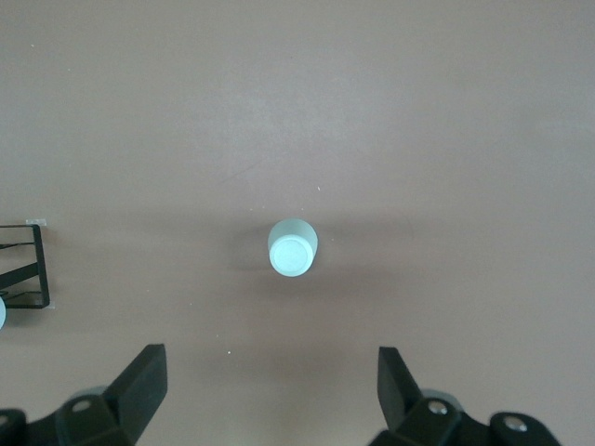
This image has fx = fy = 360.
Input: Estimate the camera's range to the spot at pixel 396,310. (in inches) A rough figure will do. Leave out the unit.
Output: 22
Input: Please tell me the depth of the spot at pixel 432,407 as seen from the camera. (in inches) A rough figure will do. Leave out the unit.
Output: 4
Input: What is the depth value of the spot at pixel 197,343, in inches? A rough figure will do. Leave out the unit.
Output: 23
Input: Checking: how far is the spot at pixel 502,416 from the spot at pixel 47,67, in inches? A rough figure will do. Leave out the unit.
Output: 25
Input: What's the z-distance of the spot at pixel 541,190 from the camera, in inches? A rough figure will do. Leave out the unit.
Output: 21
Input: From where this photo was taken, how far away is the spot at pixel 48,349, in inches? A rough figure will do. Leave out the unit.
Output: 23
